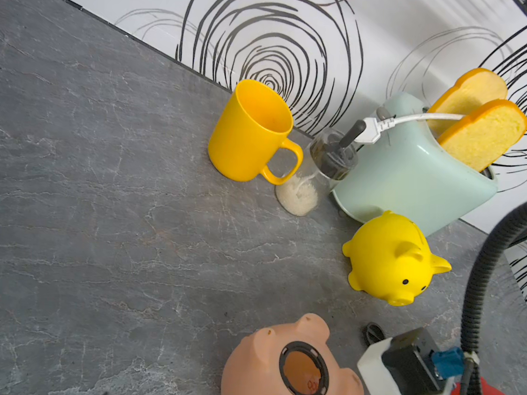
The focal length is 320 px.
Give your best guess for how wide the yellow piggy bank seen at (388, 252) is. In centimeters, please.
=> About 11.1 centimeters.
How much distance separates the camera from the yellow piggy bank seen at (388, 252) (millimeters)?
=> Somewhere near 406 millimeters.
